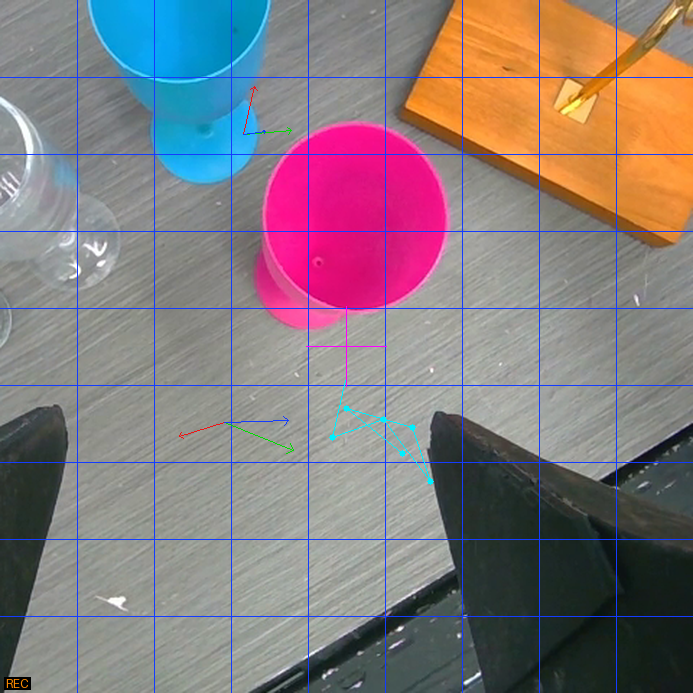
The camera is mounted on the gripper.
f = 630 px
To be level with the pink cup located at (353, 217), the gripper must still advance 19.8 cm.
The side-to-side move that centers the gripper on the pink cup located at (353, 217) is 5.7 cm to the right.
